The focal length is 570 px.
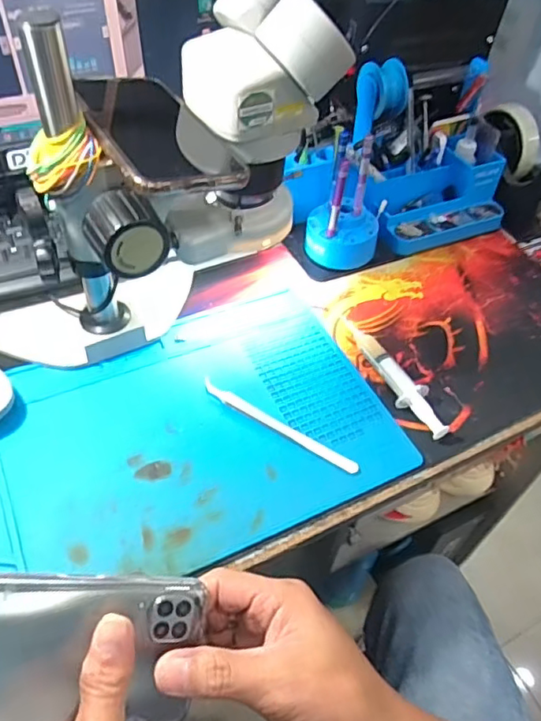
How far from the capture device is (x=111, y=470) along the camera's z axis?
0.442 m

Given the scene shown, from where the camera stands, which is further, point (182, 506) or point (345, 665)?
point (182, 506)

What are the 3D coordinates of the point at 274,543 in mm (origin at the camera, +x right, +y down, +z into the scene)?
(3, 136, 421)

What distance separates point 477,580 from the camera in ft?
3.648

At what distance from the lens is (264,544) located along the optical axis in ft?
1.382

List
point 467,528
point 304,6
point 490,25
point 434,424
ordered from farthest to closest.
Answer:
point 467,528, point 490,25, point 434,424, point 304,6

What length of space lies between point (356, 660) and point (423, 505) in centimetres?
50.0

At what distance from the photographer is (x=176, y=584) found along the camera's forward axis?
0.967 feet

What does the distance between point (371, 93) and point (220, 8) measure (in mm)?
217

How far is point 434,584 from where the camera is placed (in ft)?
1.952

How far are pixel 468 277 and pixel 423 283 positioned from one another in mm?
55

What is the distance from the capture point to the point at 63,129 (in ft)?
1.226

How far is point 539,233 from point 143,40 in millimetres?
474

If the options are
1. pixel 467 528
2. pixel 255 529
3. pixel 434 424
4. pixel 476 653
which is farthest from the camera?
pixel 467 528

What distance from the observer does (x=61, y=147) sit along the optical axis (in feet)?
1.229

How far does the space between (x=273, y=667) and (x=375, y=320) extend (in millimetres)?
362

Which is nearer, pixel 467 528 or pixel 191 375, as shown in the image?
pixel 191 375

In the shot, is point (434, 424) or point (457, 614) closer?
point (434, 424)

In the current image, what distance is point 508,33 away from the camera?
0.706m

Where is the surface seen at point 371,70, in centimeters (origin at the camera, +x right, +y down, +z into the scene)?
(10.1, -29.2, 57.2)

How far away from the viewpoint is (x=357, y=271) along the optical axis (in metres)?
0.611

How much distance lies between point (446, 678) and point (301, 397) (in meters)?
0.290

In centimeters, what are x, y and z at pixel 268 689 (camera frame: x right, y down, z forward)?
(-0.1, 15.7, 27.2)
